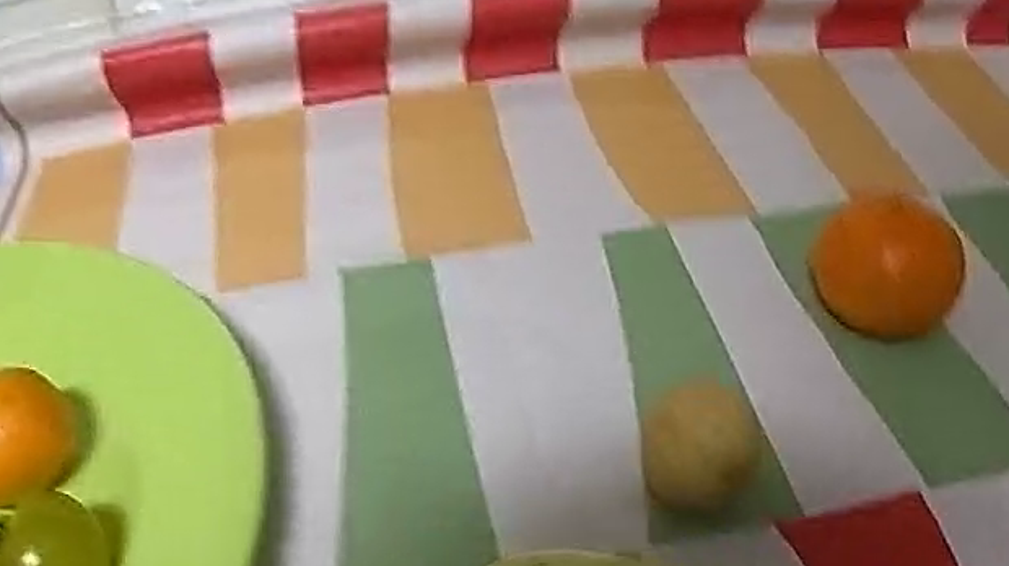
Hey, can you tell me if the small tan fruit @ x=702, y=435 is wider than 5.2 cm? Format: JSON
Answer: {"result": false}
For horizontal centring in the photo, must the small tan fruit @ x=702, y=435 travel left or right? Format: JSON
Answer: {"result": "left"}
